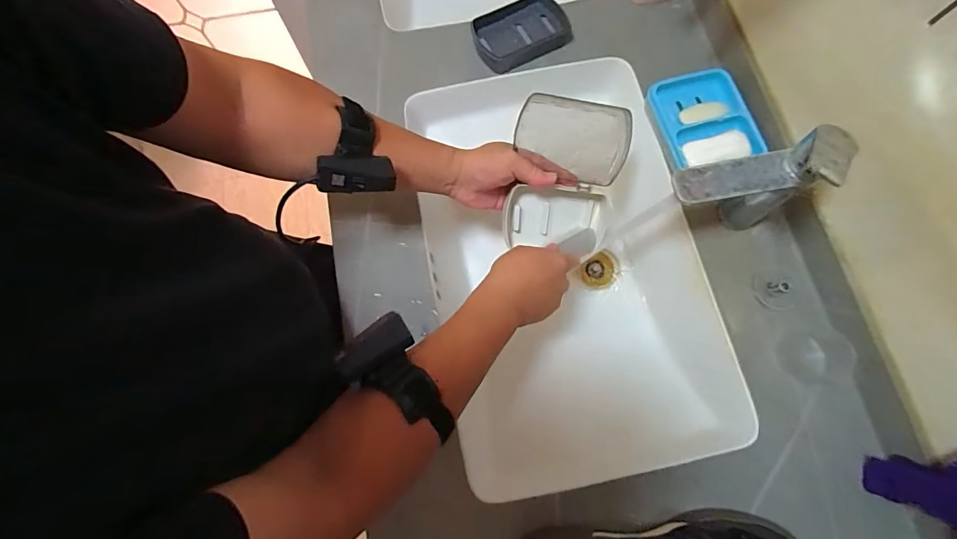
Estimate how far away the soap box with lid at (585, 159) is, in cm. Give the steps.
Opposite edges: (593, 102), (570, 254)
Actual size: about 19.5 cm
Apparent size = sqrt((593 - 570)^2 + (254 - 102)^2) = 154 px
Focal length: about 420 px
Distance = focal length * actual size / apparent size = 420 * 19.5 / 154 = 53.2 cm
